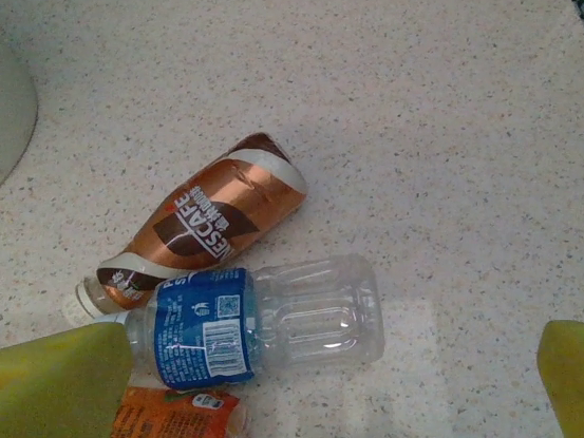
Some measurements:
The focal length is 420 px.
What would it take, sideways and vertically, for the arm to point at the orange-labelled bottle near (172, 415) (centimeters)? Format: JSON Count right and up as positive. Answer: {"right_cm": -7.5, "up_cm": -11.2}
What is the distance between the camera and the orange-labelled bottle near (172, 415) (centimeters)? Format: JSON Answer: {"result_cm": 19.6}
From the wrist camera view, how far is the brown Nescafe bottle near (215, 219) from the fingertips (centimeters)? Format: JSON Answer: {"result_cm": 16.9}
